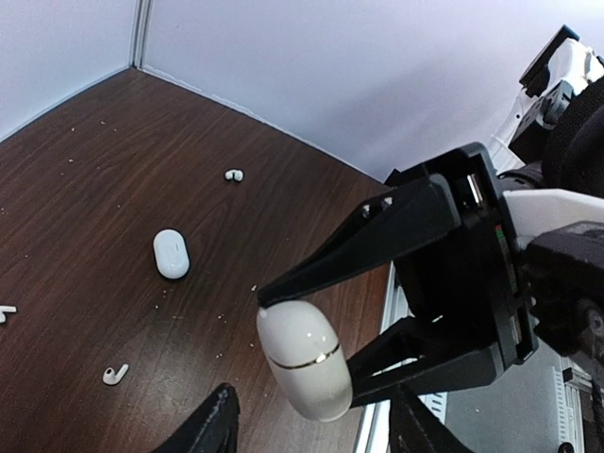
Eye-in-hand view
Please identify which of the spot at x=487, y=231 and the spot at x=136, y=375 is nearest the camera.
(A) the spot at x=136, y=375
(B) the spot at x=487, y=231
(B) the spot at x=487, y=231
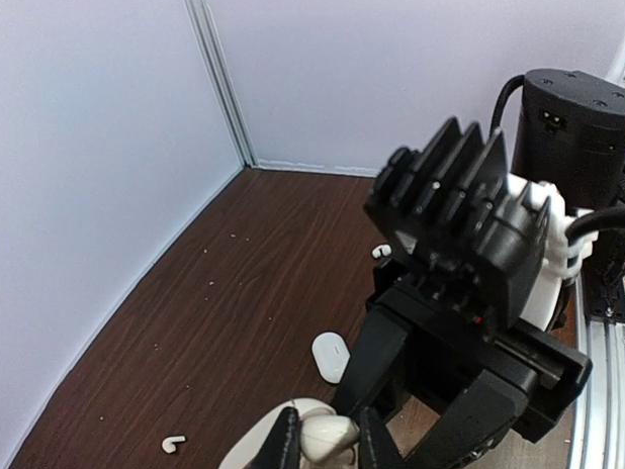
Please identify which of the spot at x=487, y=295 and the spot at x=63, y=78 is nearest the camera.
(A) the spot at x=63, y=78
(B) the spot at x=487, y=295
(B) the spot at x=487, y=295
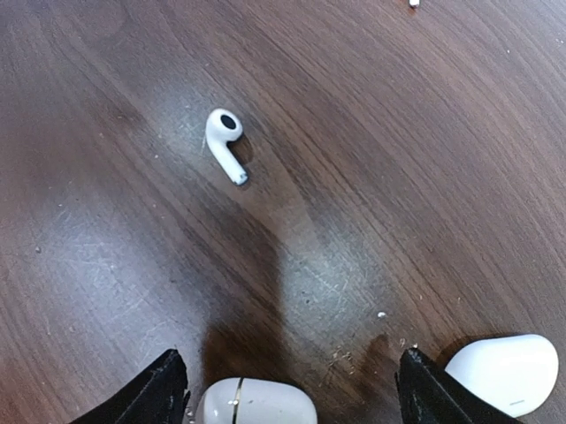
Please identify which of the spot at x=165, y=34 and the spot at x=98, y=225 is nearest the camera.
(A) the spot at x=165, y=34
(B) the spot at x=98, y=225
(B) the spot at x=98, y=225
